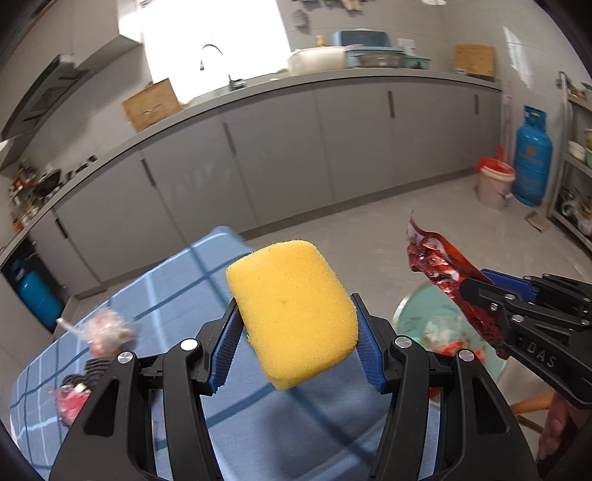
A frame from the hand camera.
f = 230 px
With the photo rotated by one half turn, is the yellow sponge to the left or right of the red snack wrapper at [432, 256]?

right

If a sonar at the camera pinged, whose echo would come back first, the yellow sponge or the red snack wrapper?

the yellow sponge

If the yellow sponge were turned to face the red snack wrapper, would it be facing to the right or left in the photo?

right

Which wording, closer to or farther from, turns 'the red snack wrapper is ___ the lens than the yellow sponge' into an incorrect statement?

closer to

